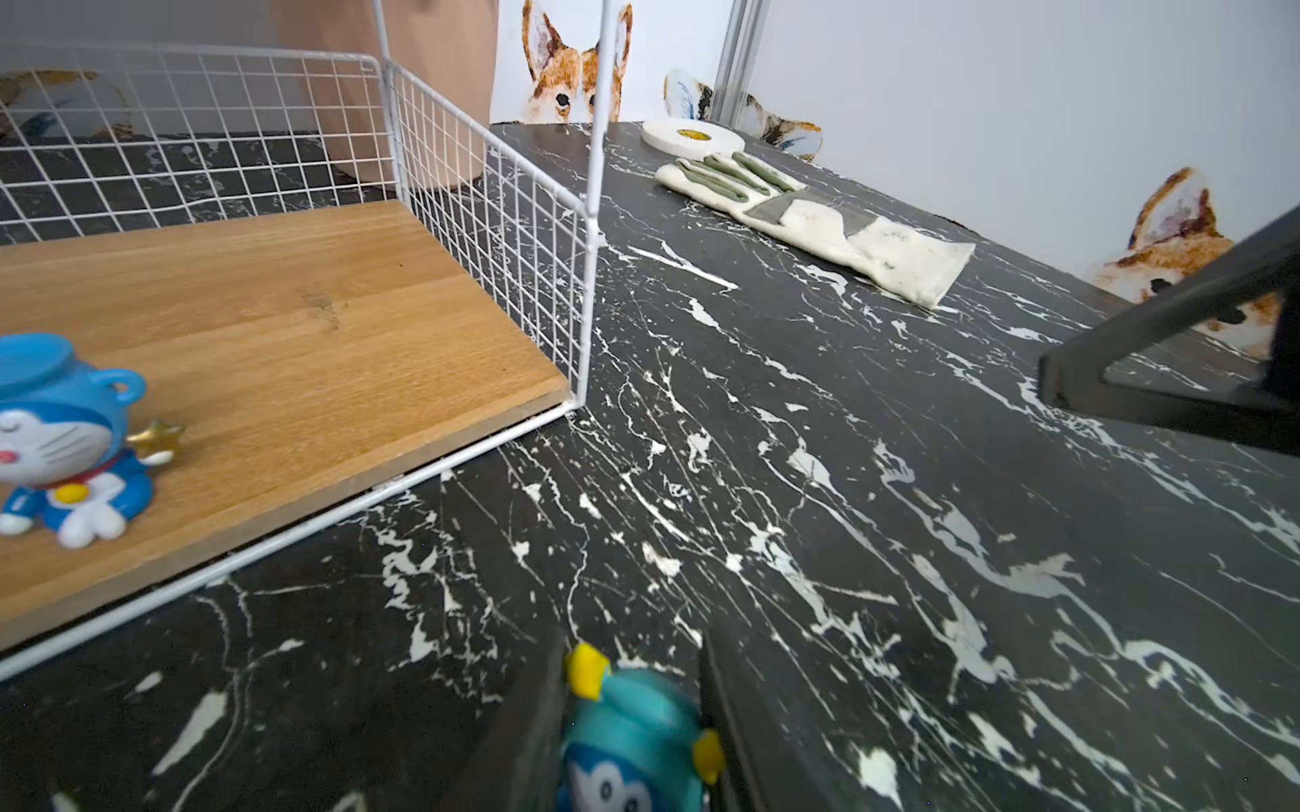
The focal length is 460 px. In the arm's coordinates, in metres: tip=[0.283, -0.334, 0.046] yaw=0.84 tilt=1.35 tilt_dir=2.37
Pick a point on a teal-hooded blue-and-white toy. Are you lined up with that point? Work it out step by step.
Teal-hooded blue-and-white toy: pixel (643, 756)
Where the gripper would land if lowered straight down: (611, 716)
Gap right in the picture ≈ 0.000 m
Gap up in the picture ≈ -0.018 m
Picture right, in the arm's axes = (cos(yaw), sin(yaw)) = (cos(0.84), sin(0.84)) = (0.667, 0.745)
Picture up, in the arm's axes = (-sin(yaw), cos(yaw)) = (-0.745, 0.667)
Move = gap right · picture right + gap up · picture up = 0.000 · (0.667, 0.745) + (-0.018) · (-0.745, 0.667) = (0.013, -0.012) m
Target = tip + move = (0.283, -0.334) + (0.013, -0.012) = (0.296, -0.346) m
Length of the move = √(0.013² + (-0.012)²) = 0.018 m
Lined up (within 0.02 m)? 0.018 < 0.02, so yes
